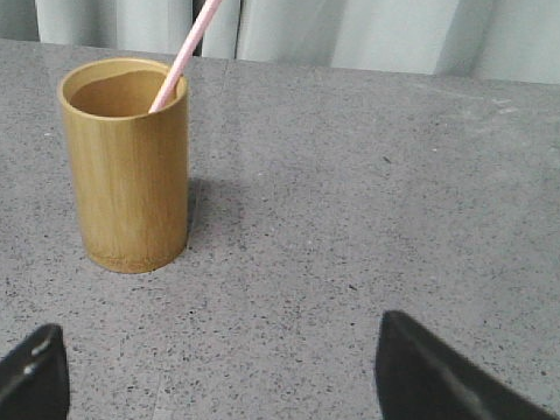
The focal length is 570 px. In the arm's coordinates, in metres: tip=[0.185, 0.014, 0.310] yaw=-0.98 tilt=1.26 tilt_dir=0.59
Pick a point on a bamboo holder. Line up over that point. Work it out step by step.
Bamboo holder: at (126, 165)
Going straight down, the gripper lands: below the picture
Gap right in the picture ≈ -0.060 m
Gap up in the picture ≈ 0.215 m
Picture right, in the arm's axes = (cos(yaw), sin(yaw)) = (cos(-0.98), sin(-0.98)) = (0.557, -0.830)
Picture up, in the arm's axes = (-sin(yaw), cos(yaw)) = (0.830, 0.557)
Move = gap right * picture right + gap up * picture up = -0.060 * (0.557, -0.830) + 0.215 * (0.830, 0.557) = (0.145, 0.170) m
Goal = tip + move = (0.185, 0.014) + (0.145, 0.170) = (0.330, 0.184) m
Distance to move = sqrt(0.145^2 + 0.170^2) = 0.223 m
Lined up to begin with (within 0.02 m)? 0.223 >= 0.02, so no
